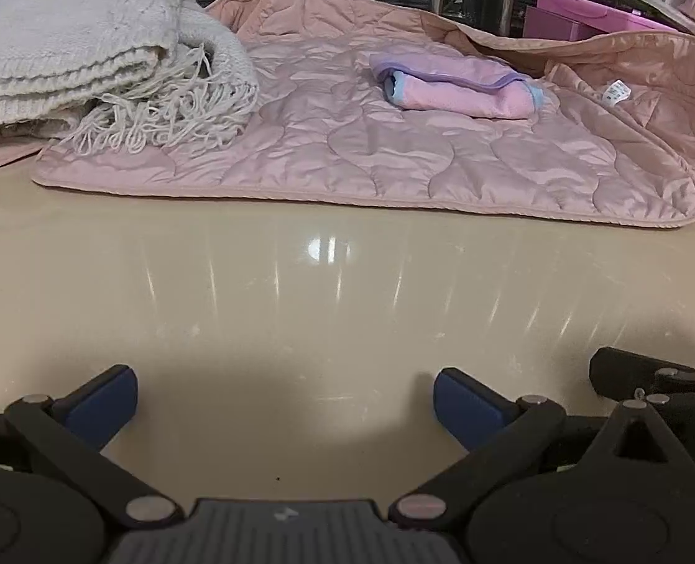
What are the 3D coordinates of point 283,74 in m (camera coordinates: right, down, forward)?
(-0.061, -0.211, 0.436)

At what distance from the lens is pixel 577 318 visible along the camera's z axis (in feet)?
0.661

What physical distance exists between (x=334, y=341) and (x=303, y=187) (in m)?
0.110

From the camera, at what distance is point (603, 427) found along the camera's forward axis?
8.0cm

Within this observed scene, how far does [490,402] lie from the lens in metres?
0.112

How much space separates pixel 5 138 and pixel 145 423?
0.985ft

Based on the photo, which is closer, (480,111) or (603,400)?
(603,400)

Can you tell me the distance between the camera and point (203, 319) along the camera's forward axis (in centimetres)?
18.1

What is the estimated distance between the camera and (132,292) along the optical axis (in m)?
0.188

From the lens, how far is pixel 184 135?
277 millimetres

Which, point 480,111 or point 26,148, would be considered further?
point 480,111

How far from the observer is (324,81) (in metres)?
0.423

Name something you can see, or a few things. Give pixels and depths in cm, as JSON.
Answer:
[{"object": "folded pink cloth", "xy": [455, 86], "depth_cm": 37.9}, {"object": "cream knitted blanket", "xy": [39, 74], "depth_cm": 25.0}, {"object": "pink quilted jacket", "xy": [350, 141], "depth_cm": 30.7}, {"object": "bare worktop", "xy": [288, 285], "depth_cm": 20.2}]

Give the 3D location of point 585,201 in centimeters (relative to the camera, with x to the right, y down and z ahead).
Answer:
(16.0, -5.1, 27.8)

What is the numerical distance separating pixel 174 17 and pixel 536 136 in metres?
0.311

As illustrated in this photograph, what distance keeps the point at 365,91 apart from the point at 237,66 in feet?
0.443

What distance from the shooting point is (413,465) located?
0.140 meters

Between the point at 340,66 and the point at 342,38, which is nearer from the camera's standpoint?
the point at 340,66
